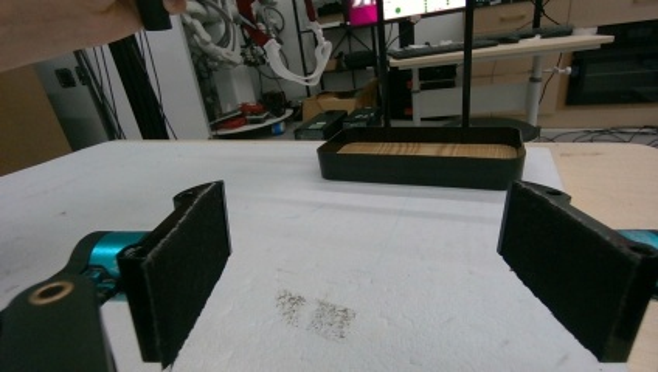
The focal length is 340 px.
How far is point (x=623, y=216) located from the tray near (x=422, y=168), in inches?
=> My estimate is 6.1 inches.
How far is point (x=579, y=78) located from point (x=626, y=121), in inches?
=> My estimate is 15.2 inches.
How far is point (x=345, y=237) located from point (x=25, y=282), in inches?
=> My estimate is 9.9 inches.
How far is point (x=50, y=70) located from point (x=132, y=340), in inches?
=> My estimate is 90.0 inches.
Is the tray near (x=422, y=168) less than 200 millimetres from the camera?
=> no
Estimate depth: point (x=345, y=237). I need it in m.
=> Maybe 0.259 metres.
